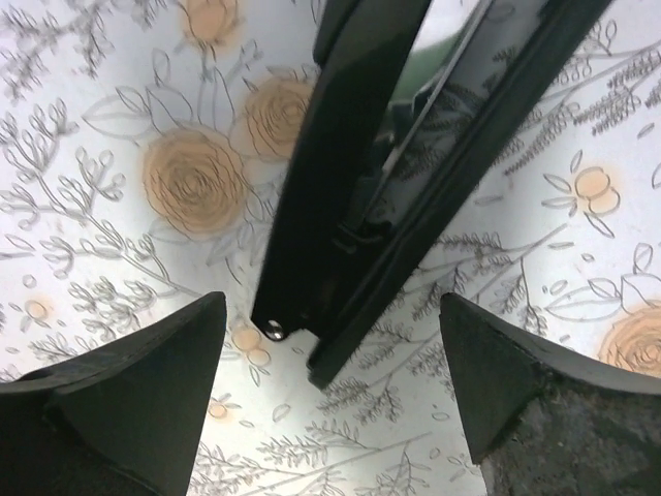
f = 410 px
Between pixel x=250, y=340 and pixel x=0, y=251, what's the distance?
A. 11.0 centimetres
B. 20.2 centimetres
A. 11.0 centimetres
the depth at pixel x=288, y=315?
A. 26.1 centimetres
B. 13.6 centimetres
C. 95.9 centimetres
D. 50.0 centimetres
B. 13.6 centimetres
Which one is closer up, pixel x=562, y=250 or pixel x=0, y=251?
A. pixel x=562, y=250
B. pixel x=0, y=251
A. pixel x=562, y=250
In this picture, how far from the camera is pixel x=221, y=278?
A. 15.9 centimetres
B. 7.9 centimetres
A. 15.9 centimetres
